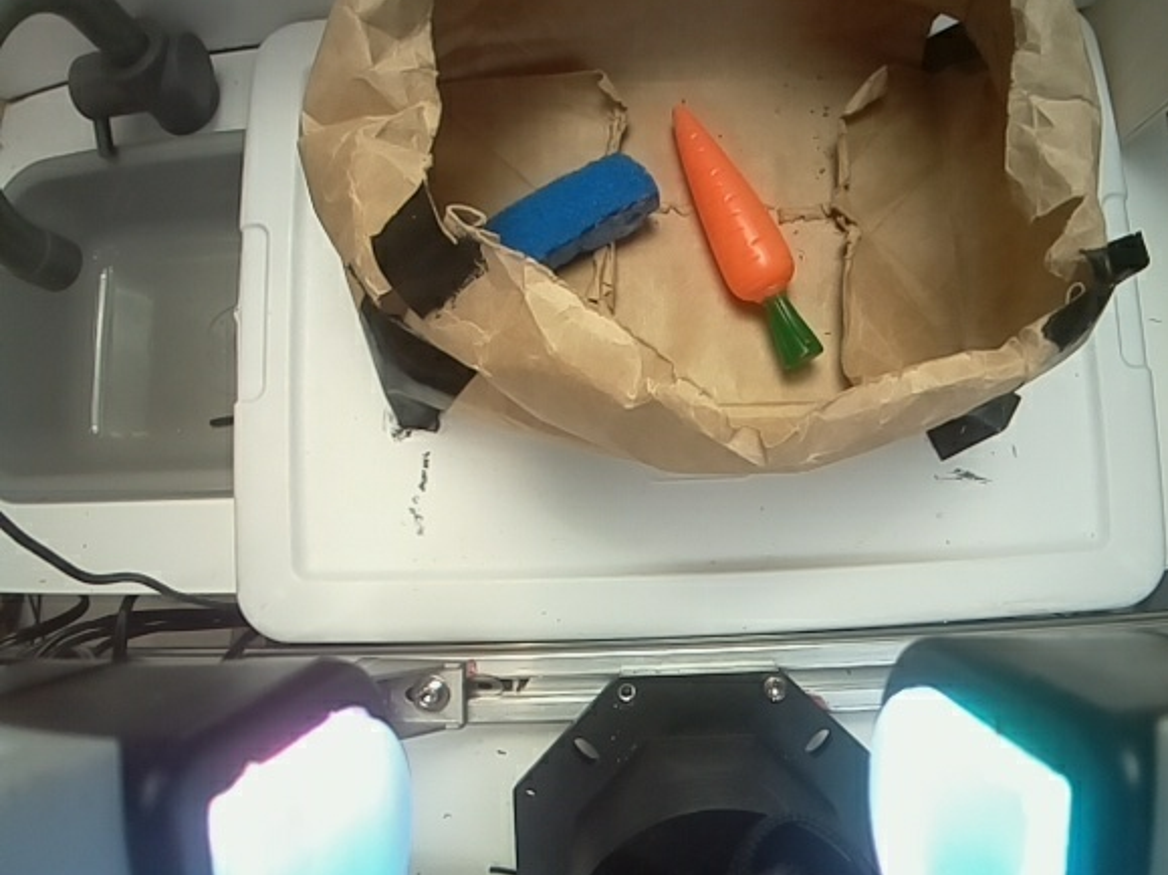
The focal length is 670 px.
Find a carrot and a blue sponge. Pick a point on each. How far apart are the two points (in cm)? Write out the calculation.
Carrot: pixel (733, 222), depth ~ 27.7 cm
Blue sponge: pixel (575, 208), depth ~ 27.2 cm
Difference in the image plane ~ 6.6 cm
Depth difference = 27.7 - 27.2 = 0.5 cm
Straight-line distance = sqrt(difference in the image plane**2 + depth difference**2) = sqrt(6.6**2 + 0.5**2) = 6.6 cm
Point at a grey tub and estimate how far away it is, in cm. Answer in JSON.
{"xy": [101, 337], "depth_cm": 35.3}
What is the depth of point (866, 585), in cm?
28.1
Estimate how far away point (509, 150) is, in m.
0.30
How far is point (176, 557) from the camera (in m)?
0.30
